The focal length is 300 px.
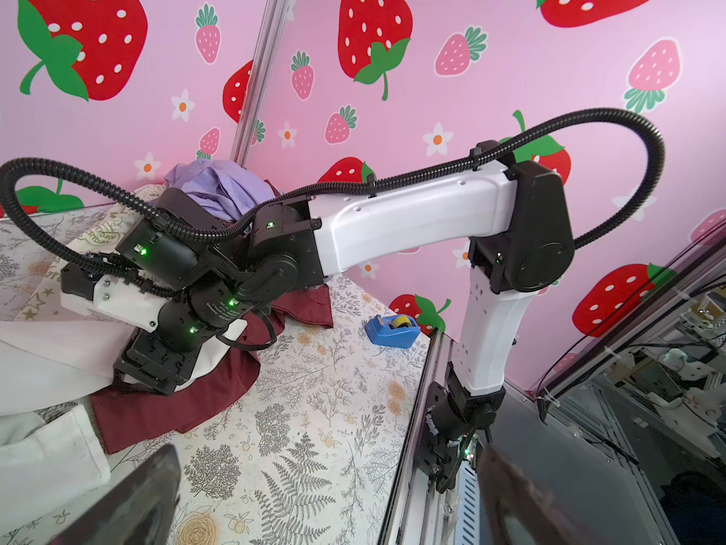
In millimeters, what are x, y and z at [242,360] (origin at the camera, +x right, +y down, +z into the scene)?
(-183, 125, 439)

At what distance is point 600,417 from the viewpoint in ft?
2.92

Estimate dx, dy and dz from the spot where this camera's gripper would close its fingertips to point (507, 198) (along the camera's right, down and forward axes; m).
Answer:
(0.129, -0.111, 0.177)

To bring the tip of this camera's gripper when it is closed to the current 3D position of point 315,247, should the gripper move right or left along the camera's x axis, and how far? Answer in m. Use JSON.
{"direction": "left", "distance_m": 0.028}

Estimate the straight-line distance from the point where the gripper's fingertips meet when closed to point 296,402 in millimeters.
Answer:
394

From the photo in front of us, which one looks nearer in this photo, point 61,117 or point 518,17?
point 61,117

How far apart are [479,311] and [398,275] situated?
0.42 meters

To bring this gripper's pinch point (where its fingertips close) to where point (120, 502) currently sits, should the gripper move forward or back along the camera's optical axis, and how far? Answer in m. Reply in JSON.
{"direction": "back", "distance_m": 0.025}

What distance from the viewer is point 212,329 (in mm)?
256

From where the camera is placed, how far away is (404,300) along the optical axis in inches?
32.36

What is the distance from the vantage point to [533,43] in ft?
1.92

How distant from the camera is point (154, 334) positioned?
9.92 inches

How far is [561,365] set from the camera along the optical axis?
739 mm

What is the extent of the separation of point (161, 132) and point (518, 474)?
802 mm

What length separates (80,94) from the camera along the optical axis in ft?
1.52

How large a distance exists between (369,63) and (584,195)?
0.50 meters

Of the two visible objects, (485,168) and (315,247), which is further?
(485,168)

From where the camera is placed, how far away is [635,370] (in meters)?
1.05

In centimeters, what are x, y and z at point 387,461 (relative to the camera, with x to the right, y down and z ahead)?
(3.4, 26.8, 45.7)

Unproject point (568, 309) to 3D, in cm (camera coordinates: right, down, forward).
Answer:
(43.8, 7.8, 70.3)

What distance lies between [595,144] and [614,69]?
107mm

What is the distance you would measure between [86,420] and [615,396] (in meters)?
1.33

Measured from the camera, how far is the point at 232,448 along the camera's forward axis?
35.8 cm

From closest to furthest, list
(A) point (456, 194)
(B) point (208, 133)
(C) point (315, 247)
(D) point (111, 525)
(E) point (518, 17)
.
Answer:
(D) point (111, 525) → (C) point (315, 247) → (A) point (456, 194) → (E) point (518, 17) → (B) point (208, 133)

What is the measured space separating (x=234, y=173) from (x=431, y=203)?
43.5 centimetres

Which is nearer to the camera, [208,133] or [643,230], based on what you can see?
[643,230]

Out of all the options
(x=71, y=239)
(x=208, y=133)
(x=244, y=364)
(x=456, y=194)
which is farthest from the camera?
(x=208, y=133)
